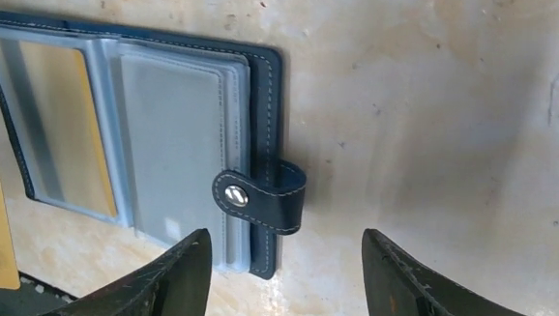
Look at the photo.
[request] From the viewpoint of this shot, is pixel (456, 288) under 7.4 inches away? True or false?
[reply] true
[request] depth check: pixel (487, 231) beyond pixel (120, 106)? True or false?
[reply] false
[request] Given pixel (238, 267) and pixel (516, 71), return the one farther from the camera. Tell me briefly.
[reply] The farther one is pixel (238, 267).
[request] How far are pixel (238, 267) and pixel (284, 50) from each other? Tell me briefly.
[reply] About 3.8 inches.
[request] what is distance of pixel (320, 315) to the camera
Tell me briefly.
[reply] The depth is 7.5 inches.
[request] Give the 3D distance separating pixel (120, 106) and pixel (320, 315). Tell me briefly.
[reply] About 5.1 inches.
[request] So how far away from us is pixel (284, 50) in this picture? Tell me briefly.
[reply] The camera is 5.8 inches from pixel (284, 50).
